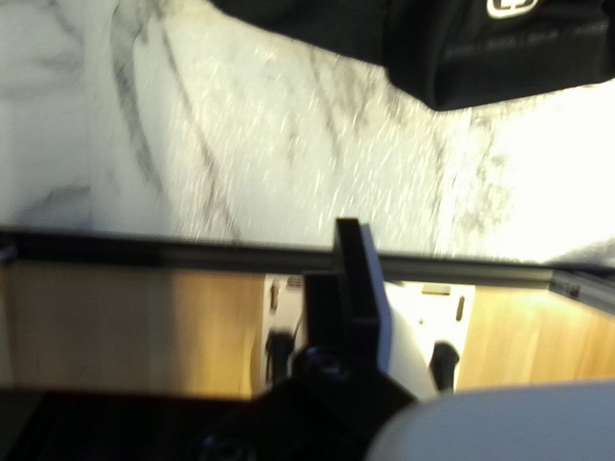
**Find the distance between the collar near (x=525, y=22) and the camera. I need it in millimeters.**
approx. 485 mm

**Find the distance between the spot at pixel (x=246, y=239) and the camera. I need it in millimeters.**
approx. 546 mm

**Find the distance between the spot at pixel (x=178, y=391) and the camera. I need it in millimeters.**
approx. 606 mm

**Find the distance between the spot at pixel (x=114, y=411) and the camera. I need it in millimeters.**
approx. 899 mm

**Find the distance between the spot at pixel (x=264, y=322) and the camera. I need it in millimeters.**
approx. 577 mm

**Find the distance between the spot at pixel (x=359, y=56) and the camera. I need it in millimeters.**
approx. 492 mm

